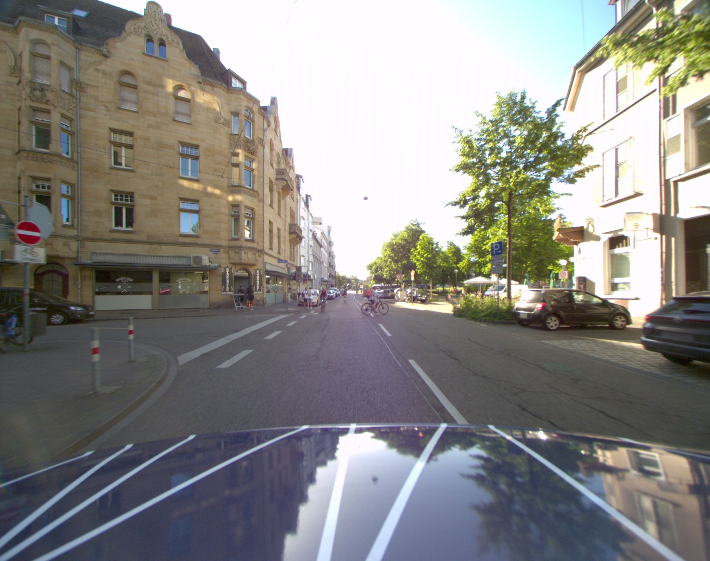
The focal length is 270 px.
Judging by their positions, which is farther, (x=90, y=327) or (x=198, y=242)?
(x=198, y=242)

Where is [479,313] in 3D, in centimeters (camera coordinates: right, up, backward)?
(627, -169, -1343)

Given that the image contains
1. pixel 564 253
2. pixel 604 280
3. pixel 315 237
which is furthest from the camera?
pixel 315 237

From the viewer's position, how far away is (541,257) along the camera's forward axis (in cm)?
3052

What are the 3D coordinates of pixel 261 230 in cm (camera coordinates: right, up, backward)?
(-764, 407, -2209)

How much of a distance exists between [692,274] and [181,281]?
84.4ft

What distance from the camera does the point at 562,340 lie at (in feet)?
28.7

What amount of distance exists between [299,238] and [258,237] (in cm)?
1203

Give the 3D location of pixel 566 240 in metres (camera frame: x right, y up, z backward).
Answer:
(11.82, 2.23, -15.13)

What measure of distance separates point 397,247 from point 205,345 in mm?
33161

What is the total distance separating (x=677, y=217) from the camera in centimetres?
1035

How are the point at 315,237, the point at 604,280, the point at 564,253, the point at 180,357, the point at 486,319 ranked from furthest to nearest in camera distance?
the point at 315,237 > the point at 564,253 > the point at 604,280 > the point at 486,319 > the point at 180,357

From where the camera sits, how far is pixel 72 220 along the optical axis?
1580cm

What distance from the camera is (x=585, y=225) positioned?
1470 cm

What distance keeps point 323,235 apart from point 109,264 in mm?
53883

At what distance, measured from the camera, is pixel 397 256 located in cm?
3783

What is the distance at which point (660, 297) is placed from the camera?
35.1ft

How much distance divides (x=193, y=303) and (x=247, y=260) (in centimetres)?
463

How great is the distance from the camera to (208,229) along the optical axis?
1882cm

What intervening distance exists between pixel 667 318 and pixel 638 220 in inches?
371

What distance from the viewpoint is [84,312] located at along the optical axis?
13038 mm

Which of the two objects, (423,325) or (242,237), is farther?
(242,237)

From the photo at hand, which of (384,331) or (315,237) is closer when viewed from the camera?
(384,331)
